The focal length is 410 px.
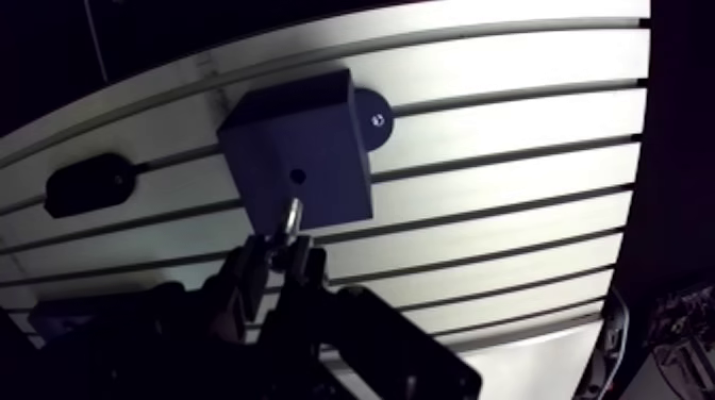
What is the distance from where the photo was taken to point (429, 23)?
0.798 feet

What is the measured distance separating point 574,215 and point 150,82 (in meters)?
0.368

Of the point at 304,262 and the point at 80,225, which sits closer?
the point at 304,262

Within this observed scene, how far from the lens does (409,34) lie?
254 mm

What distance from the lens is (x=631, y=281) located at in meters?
1.703

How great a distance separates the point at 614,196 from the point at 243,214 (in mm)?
331

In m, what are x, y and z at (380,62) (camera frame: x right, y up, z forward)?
(0.018, 0.099, 0.259)

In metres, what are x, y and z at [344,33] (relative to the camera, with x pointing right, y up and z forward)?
(-0.006, 0.116, 0.248)

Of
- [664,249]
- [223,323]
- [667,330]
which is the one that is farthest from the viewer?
[667,330]

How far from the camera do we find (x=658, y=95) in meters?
1.172

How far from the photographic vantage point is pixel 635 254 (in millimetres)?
1603

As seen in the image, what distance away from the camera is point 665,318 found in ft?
5.716

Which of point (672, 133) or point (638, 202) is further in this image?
point (638, 202)

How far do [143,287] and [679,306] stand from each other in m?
2.518

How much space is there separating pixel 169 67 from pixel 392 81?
15.8 cm

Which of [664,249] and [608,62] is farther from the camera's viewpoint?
[664,249]

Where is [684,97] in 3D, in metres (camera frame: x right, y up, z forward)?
(1.309, 0.450, 1.168)

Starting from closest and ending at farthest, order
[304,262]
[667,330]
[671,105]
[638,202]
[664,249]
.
1. [304,262]
2. [671,105]
3. [638,202]
4. [664,249]
5. [667,330]

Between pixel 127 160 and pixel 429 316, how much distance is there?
32.0 cm

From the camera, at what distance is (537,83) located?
0.264 meters

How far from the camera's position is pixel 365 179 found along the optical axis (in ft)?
0.770

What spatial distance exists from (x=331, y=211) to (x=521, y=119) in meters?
0.160

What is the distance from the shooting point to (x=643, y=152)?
4.297ft
